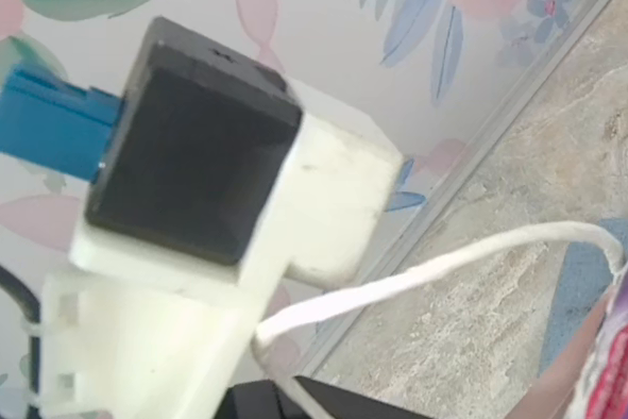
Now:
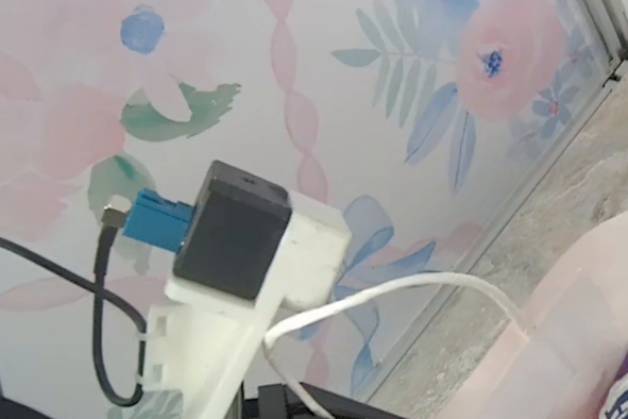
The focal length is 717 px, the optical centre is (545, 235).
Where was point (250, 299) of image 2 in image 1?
[229, 265]
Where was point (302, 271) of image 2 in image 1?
[321, 217]
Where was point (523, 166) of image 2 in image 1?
[513, 74]
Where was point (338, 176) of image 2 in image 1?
[301, 76]
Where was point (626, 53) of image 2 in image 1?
out of view
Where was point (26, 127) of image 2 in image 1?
out of view
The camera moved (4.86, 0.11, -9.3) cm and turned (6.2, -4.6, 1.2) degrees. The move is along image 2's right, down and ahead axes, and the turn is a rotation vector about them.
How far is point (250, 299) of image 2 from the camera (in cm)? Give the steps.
Match in image 1: (229, 265)
Lens distortion: small
Without the rotation = (229, 265) rotated by (-6.2, 4.6, -1.2) degrees = (294, 347)
Parallax in y = 347 - 299 = 48 px
Pixels from centre = 347 - 235 = 112 px
Depth = (focal length * move down - pixels from centre * move ahead) / parallax = (717 * 0.11 - 112 * (-9.3)) / 48 = (78.87 - (-1041.6)) / 48 = 1120.47 / 48 = 23.3 cm
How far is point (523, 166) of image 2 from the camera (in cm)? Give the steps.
Match in image 1: (513, 74)
Lens distortion: small, but non-square pixels can throw off triangulation
Depth by eye: about 80.9 cm
